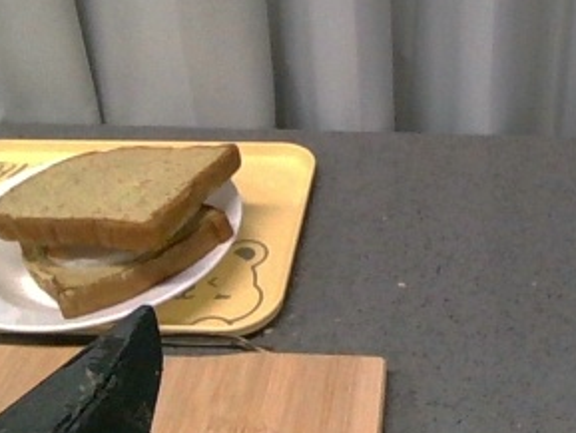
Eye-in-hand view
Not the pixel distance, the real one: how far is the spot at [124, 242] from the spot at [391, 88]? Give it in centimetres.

~33.0 cm

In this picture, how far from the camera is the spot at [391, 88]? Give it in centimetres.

~72.6 cm

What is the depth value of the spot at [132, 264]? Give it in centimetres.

~50.7 cm

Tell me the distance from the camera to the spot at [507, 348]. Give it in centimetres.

~48.3 cm

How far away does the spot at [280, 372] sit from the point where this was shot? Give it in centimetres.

~46.8 cm

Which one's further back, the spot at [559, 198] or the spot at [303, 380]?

The spot at [559, 198]

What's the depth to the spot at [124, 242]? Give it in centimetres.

~49.3 cm

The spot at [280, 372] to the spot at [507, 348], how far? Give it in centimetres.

~13.9 cm

